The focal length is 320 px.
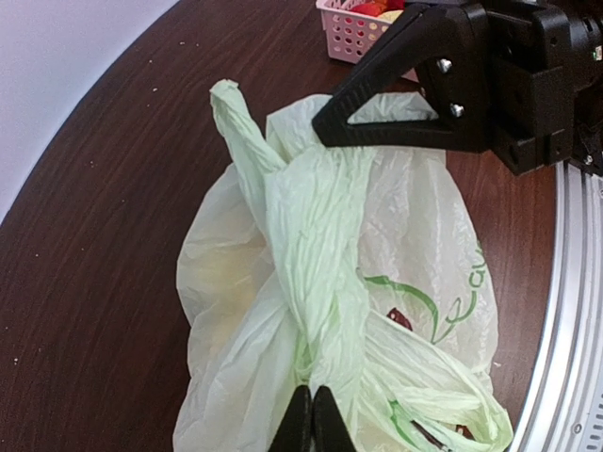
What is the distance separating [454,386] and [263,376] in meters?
0.078

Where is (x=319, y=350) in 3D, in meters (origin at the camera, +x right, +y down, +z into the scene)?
(0.003, 0.038, 0.100)

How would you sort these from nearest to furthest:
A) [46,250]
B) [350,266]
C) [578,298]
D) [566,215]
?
[350,266], [578,298], [566,215], [46,250]

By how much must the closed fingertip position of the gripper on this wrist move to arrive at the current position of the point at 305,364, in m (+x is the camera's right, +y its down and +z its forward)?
(-0.002, -0.009, 0.008)

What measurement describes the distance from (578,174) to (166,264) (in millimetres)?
486

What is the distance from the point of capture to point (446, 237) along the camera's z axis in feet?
0.498

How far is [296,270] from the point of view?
0.369ft

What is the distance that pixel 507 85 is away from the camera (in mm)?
97

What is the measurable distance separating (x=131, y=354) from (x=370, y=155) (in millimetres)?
275

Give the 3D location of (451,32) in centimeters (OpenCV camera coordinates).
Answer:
(5.3, -7.5, 9.3)

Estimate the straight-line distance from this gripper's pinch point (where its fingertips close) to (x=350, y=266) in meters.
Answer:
0.053

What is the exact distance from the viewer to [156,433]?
0.230 meters

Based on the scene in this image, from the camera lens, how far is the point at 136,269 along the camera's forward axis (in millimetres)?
289

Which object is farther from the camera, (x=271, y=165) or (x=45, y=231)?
(x=45, y=231)

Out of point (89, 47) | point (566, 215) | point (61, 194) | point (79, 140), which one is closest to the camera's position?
point (566, 215)

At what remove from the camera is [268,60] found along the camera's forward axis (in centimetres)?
38.5

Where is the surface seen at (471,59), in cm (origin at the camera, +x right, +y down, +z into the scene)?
(6.3, -6.8, 9.9)

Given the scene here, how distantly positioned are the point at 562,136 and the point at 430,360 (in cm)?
10.5

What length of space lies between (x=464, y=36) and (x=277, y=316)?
127 mm

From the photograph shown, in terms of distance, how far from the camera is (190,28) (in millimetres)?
442

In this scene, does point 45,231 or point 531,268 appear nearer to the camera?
point 531,268

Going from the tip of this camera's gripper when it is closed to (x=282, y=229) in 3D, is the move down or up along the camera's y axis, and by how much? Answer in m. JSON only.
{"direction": "up", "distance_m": 0.055}

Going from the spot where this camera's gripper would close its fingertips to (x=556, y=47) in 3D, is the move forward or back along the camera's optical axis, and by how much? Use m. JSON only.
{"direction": "back", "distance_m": 0.022}

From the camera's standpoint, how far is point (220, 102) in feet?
0.522

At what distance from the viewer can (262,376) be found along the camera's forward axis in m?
0.112

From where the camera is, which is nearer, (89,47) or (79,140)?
(79,140)

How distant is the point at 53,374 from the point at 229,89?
0.351m
